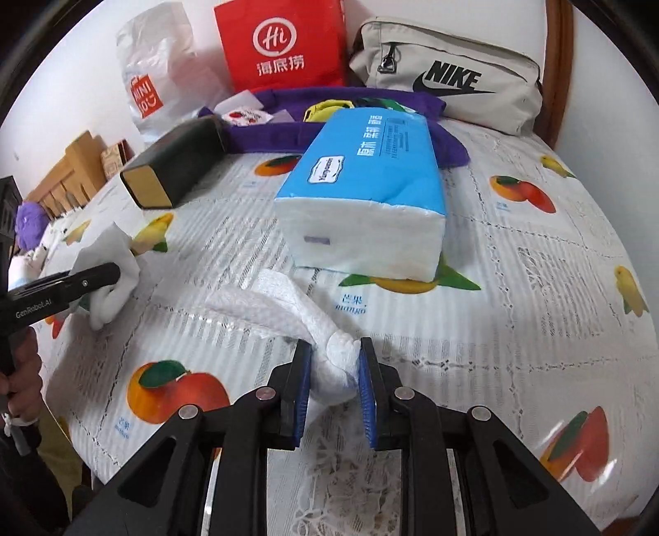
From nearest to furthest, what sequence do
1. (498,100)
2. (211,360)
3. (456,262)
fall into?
(211,360)
(456,262)
(498,100)

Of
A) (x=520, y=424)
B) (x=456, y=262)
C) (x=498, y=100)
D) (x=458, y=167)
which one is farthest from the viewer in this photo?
(x=498, y=100)

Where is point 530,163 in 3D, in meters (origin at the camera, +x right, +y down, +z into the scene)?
(0.272, -0.162, 0.246)

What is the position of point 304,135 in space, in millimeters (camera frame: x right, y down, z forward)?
(-33, -159, 245)

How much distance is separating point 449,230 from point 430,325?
82 millimetres

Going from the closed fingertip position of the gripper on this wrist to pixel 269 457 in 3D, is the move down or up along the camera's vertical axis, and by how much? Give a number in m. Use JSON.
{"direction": "down", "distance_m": 0.048}

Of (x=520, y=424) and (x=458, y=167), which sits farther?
(x=458, y=167)

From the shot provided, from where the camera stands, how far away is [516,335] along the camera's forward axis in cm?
12.0

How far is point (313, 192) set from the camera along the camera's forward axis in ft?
0.388

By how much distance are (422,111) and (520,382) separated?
318mm

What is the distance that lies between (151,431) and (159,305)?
3.58 inches

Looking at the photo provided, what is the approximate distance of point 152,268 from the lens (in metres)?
0.178

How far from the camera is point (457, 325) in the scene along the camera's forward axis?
13.0cm

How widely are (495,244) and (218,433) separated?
200 millimetres

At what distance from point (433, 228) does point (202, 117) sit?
12.40 inches

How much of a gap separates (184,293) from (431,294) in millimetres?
166

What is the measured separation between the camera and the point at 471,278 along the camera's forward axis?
5.79 inches

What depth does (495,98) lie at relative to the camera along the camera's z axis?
0.902 ft

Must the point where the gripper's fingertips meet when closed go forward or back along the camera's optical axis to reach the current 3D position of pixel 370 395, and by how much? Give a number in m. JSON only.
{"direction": "back", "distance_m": 0.053}

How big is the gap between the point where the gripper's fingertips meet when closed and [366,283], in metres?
0.044

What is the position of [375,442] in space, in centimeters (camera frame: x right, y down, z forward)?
(1.2, 4.7, 6.2)

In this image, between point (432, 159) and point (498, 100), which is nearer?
point (432, 159)

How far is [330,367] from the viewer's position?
106 mm

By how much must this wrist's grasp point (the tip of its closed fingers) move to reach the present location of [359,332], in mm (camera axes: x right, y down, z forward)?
(12, -9, 4)

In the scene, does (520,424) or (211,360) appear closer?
(520,424)

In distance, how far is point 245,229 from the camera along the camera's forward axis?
19.4 centimetres

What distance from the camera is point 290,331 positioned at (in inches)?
4.72
